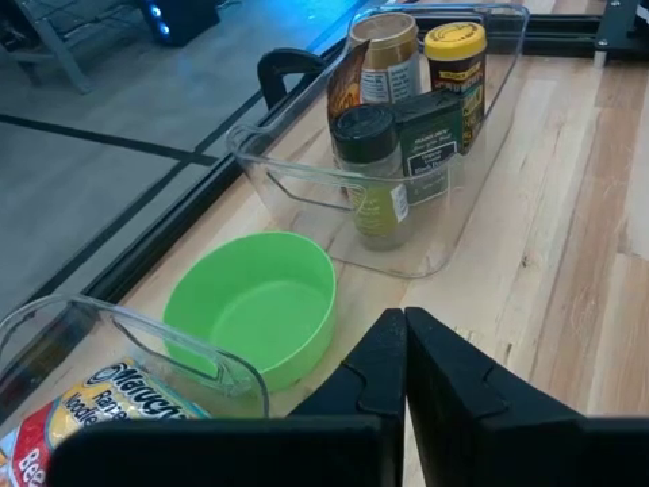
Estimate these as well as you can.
> Straight-line distance from the fingertips of the gripper to the packet @ (119, 394): at most 21 centimetres? (yes/no)
yes
> With respect to the green bowl @ (252, 299), where is the packet @ (119, 394) in depth from the camera: closer or farther?
closer
> Tell me whether the green bowl @ (252, 299) is left or right of the packet @ (119, 394) in the image.
right
> In the wrist camera image, which vertical direction is the packet @ (119, 394) from the green bowl @ (252, 299)? Reply with down or up.
down
